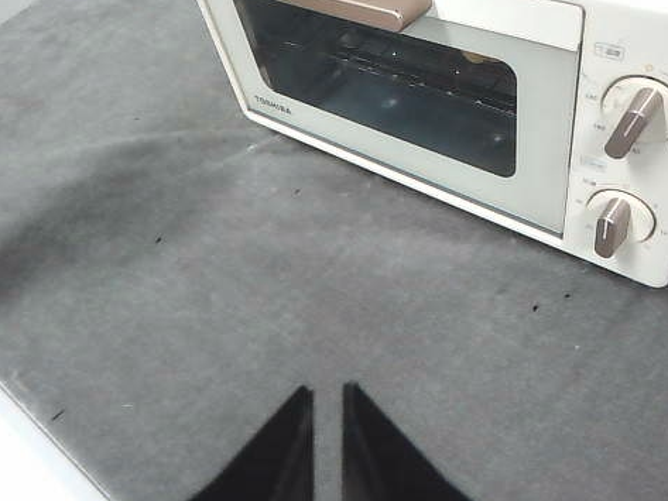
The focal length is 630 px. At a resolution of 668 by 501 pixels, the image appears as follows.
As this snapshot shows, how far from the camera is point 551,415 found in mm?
370

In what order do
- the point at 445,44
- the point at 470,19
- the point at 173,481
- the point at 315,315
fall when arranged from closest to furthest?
the point at 470,19 → the point at 445,44 → the point at 173,481 → the point at 315,315

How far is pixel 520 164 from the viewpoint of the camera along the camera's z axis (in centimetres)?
38.0

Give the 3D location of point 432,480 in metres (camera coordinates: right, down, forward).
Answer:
(0.013, 0.031, 0.086)

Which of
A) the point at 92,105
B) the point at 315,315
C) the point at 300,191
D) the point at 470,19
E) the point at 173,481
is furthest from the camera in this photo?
the point at 92,105

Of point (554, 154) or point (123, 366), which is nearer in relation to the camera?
point (554, 154)

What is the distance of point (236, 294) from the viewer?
0.471m

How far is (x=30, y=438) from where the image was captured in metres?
0.427

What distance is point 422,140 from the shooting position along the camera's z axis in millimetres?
430

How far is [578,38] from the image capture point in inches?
11.56

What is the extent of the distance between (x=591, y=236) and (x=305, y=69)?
22.6 cm

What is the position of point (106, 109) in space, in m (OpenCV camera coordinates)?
(-0.234, -0.146, 0.655)

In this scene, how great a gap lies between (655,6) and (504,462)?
241 mm

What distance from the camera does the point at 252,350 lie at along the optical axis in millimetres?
437

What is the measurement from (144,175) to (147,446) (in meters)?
0.263

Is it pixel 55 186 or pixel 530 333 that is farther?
pixel 55 186

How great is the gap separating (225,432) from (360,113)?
236mm

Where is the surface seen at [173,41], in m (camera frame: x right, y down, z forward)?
(-0.179, -0.233, 0.711)

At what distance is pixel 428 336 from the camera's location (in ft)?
1.370

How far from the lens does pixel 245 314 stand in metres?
0.458

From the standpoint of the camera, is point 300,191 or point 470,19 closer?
point 470,19

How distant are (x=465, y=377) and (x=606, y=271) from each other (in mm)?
120

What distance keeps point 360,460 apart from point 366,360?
1.065 ft
